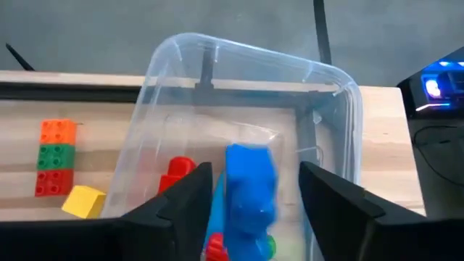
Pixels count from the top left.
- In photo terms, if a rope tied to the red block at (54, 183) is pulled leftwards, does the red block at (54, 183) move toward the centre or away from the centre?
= away from the centre
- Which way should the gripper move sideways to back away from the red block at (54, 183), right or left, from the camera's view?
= right
